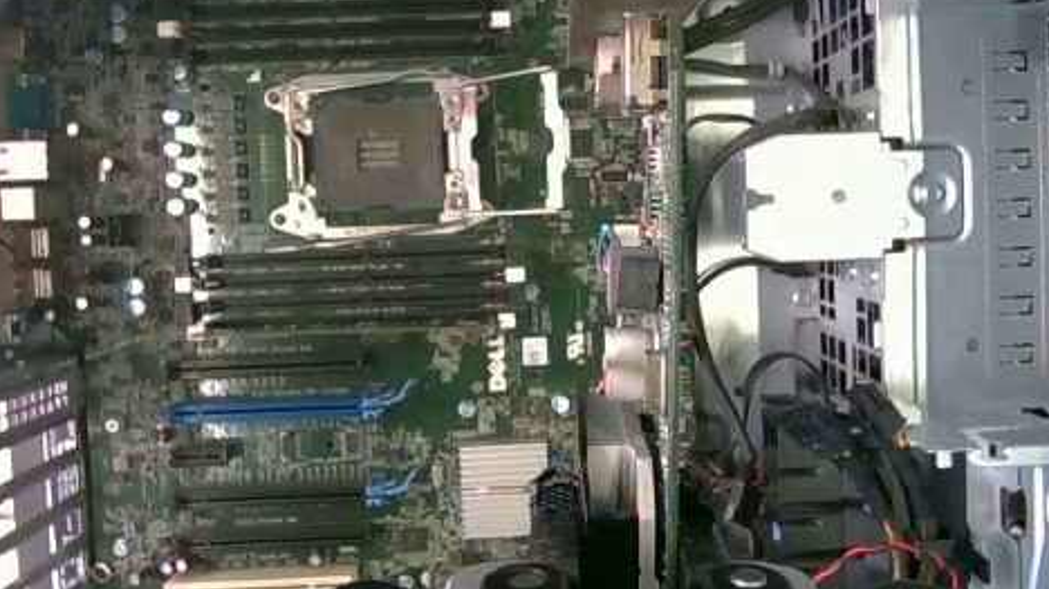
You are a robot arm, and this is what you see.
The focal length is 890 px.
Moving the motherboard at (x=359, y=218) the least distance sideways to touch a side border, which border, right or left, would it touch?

left

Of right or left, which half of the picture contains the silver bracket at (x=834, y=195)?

right

